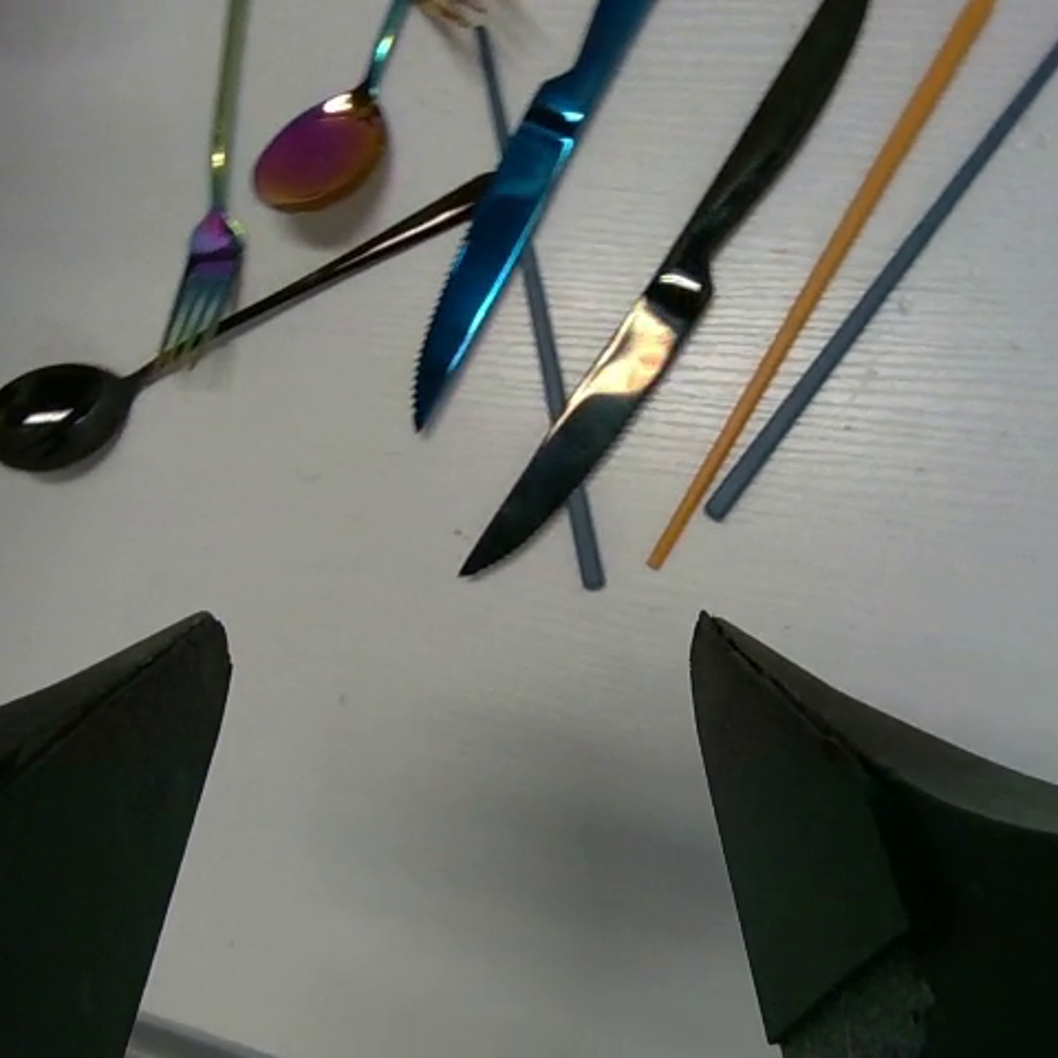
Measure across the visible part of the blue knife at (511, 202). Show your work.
Physical size ≈ 1.8 cm
Opposite edges: (490, 191), (539, 217)
Size in the image = √((539 - 490)² + (217 - 191)²) = 55 px
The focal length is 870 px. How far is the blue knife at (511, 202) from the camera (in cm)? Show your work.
Distance from the camera = focal length × physical size / size in the image = 870 × 1.8 / 55 = 28.5 cm
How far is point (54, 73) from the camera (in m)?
0.329
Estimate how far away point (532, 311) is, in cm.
28.0
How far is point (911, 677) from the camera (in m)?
0.252
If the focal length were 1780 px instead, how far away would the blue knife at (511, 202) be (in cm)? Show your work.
Distance from the camera = focal length × physical size / size in the image = 1780 × 1.8 / 55 = 58.3 cm
